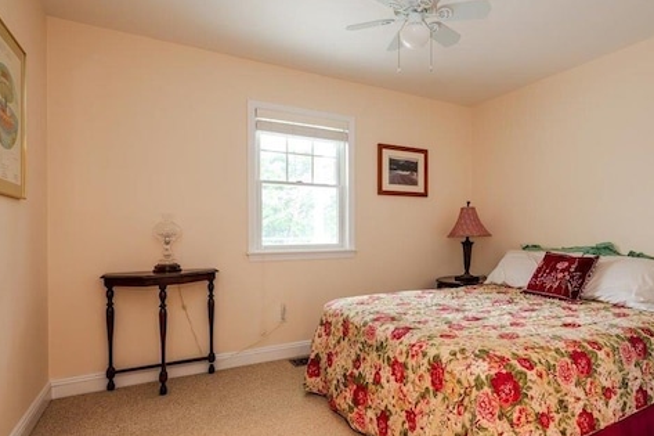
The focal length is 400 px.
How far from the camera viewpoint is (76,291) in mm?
2929

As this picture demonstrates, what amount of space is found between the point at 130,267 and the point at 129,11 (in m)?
1.72

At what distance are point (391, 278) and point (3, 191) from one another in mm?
2975

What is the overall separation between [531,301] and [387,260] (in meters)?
1.60

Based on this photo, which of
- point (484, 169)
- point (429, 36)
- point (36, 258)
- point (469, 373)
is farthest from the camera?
point (484, 169)

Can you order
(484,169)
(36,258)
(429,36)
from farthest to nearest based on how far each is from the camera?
(484,169)
(36,258)
(429,36)

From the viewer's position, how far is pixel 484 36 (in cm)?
282

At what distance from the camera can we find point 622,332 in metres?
1.75

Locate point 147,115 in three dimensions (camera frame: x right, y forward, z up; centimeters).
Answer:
(-130, 315, 75)

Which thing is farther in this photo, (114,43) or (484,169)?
(484,169)

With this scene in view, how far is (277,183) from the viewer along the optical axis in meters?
3.55

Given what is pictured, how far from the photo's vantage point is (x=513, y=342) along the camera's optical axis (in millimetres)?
1597

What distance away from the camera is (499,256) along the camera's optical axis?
3.93m

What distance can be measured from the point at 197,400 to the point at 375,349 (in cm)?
139

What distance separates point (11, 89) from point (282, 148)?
184 cm

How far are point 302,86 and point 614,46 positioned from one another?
252 centimetres

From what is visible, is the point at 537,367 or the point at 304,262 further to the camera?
the point at 304,262

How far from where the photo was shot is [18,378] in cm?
221

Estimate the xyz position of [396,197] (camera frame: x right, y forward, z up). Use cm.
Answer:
(72, 399, 21)

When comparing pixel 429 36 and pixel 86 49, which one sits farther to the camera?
pixel 86 49

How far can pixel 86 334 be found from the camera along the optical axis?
294 centimetres

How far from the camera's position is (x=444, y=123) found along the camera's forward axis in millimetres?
4255

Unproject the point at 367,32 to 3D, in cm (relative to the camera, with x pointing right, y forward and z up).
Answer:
(30, 286, 131)
